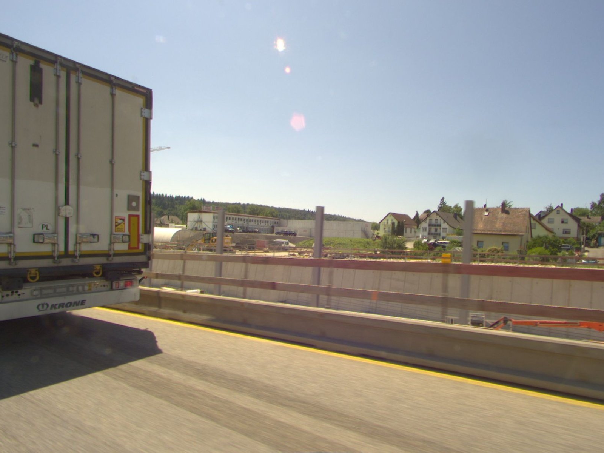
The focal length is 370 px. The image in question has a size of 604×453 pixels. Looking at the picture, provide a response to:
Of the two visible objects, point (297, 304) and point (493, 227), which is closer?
point (297, 304)

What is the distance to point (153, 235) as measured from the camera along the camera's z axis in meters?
6.14

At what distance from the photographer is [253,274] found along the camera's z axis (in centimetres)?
4317

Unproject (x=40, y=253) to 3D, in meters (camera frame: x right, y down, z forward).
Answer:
(-3.29, 0.33, 4.84)

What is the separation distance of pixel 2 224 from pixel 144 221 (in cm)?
177

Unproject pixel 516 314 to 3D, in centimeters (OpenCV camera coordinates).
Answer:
(1626, 643, 2729)

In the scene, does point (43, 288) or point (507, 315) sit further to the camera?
point (507, 315)

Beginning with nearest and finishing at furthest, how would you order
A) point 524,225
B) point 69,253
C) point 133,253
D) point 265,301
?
point 69,253, point 133,253, point 265,301, point 524,225

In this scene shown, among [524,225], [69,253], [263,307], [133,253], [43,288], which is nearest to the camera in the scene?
[69,253]

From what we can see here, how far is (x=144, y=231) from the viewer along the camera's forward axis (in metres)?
6.03

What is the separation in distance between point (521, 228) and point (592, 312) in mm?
35461

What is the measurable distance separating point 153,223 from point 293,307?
3315 centimetres

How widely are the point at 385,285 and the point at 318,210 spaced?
22.6 m

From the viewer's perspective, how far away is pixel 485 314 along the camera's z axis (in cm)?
2847

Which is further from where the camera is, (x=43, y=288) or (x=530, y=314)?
(x=530, y=314)

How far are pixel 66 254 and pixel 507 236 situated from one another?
63.2 meters

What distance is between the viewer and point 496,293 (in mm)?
28400

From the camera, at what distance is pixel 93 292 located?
217 inches

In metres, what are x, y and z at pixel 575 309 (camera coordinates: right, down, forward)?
(19.41, 5.64, 25.30)

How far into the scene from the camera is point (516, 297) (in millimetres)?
27568

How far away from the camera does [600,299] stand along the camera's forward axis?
24696 mm

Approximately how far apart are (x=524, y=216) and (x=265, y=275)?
4367cm

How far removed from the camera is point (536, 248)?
47.7 m
